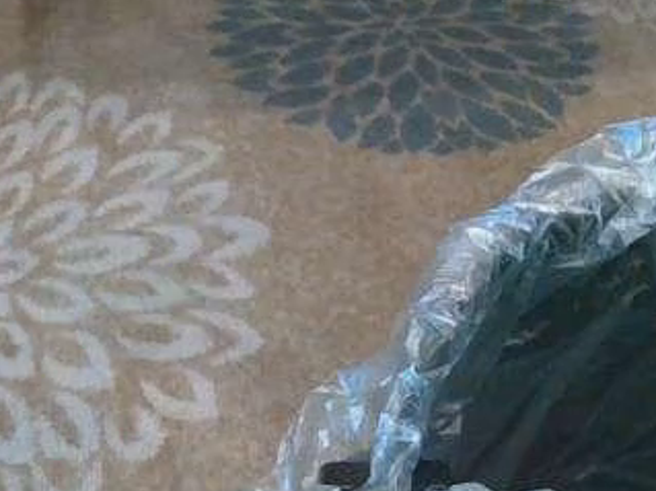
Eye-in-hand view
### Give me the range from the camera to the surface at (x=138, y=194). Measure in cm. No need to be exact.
63 cm

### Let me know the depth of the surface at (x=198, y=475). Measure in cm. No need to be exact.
48 cm

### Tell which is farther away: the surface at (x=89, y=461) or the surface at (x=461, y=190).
the surface at (x=461, y=190)

